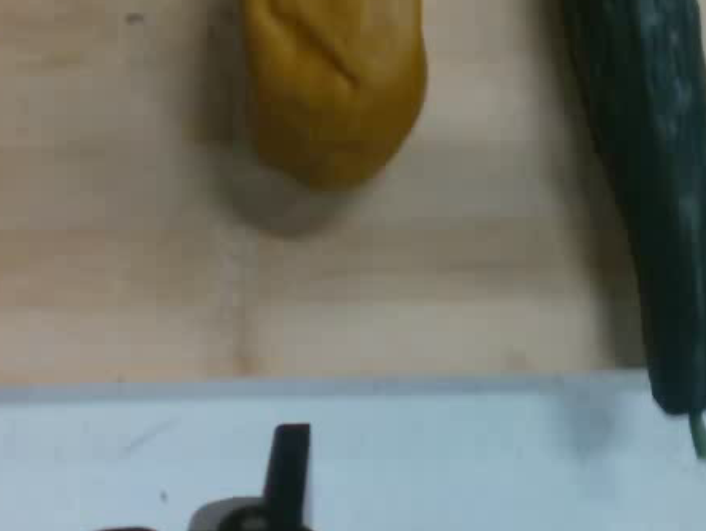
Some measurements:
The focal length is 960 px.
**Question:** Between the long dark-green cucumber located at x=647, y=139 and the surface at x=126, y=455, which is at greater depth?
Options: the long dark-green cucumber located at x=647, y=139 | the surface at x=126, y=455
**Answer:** the surface at x=126, y=455

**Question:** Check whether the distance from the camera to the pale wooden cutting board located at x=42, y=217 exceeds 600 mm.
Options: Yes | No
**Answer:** No

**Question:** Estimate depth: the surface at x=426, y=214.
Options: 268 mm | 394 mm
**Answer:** 268 mm

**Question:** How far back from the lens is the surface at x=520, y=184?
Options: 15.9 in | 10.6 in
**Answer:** 10.6 in

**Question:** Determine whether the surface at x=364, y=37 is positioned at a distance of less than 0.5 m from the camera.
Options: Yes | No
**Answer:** Yes

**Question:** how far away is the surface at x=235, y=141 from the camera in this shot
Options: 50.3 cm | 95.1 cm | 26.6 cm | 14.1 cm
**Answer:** 26.6 cm

